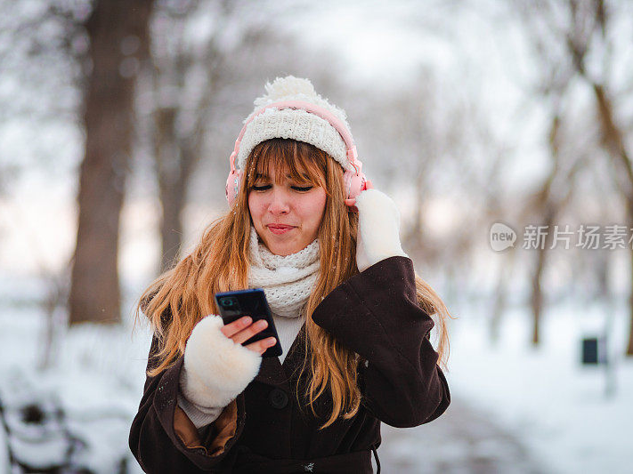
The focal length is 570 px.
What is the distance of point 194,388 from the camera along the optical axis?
1558mm

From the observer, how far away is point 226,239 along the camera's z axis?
2046 mm

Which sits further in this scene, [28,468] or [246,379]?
[28,468]

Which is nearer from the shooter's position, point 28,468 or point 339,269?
point 339,269

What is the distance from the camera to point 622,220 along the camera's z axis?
11492mm

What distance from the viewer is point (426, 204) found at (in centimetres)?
2055

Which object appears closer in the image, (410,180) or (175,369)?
(175,369)

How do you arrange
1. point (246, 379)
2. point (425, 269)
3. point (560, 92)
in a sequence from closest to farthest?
point (246, 379) < point (560, 92) < point (425, 269)

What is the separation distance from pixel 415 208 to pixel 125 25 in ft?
48.0

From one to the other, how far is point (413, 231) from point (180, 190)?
31.4 ft

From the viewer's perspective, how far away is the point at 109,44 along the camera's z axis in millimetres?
7564

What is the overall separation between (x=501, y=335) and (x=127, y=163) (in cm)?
1645

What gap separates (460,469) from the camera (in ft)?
16.0

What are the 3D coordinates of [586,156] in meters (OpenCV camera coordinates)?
(5.72, -1.70, 11.99)

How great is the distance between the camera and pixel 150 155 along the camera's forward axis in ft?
43.4

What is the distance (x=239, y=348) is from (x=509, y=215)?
13.4 m

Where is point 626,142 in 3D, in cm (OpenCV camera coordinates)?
(521, -159, 949)

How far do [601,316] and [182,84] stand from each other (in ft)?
101

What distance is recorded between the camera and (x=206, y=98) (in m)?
12.2

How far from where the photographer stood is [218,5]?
1128 cm

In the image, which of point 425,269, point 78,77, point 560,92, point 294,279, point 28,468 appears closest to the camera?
point 294,279

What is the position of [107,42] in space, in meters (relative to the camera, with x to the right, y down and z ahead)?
(-2.74, -2.55, 7.57)

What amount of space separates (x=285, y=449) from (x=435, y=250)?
19.7 metres
